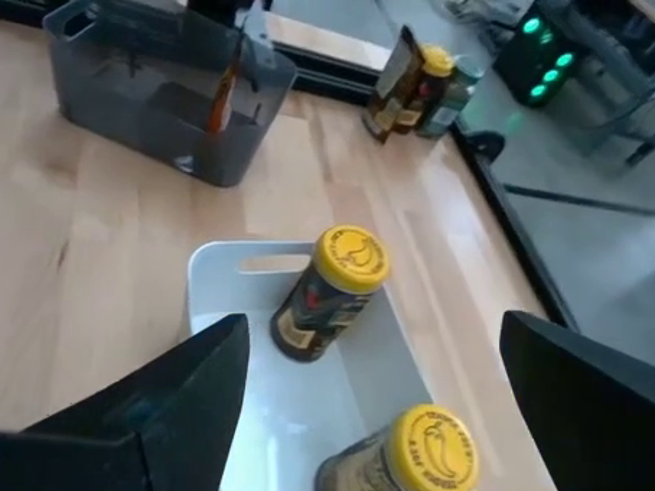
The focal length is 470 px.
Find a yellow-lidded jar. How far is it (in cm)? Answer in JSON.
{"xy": [346, 272], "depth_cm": 28.7}
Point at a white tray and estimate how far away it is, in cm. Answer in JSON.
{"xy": [318, 403], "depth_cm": 34.6}
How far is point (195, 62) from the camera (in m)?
0.55
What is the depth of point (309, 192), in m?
0.49
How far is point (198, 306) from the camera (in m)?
0.34
